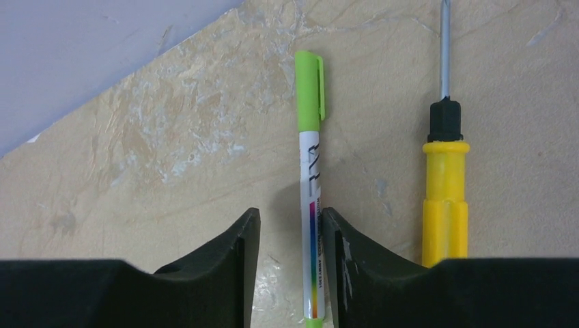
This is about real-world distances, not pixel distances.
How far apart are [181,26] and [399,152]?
14.5cm

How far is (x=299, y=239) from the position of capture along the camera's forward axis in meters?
0.157

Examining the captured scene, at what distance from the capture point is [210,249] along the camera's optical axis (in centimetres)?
9.2

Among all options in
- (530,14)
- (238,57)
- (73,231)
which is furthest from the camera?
(73,231)

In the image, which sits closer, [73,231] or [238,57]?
[238,57]

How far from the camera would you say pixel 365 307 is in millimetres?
63

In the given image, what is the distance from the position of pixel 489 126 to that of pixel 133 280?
151mm

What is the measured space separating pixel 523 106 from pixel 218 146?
0.502 ft

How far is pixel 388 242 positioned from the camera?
145 millimetres

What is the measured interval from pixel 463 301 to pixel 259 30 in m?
0.169

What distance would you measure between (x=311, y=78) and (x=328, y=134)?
29mm

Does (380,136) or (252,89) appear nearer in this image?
(380,136)

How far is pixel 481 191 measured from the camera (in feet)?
0.442

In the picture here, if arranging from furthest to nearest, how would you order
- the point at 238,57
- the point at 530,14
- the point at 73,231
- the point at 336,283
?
the point at 73,231, the point at 238,57, the point at 530,14, the point at 336,283

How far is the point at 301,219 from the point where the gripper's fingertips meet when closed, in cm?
1.0

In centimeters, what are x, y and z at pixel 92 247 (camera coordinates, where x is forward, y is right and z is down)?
(19.4, -13.4, 5.2)

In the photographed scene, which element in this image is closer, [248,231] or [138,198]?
[248,231]

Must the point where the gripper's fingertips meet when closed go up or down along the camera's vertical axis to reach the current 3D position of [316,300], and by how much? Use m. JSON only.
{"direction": "down", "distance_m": 0.039}

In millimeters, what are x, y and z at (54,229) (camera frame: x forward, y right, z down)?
(204, -167, 42)

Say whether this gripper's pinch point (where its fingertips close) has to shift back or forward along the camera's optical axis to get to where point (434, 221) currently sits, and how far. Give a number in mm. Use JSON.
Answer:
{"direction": "back", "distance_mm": 22}

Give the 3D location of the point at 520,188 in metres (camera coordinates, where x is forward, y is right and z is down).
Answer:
(0.131, 0.101, 0.009)

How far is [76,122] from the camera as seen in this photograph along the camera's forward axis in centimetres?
20.3

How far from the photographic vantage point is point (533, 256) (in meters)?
0.128

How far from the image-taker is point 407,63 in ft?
0.479

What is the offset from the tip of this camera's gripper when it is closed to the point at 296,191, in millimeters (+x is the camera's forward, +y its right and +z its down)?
(10, 3, -14)

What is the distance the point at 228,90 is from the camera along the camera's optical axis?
172 mm
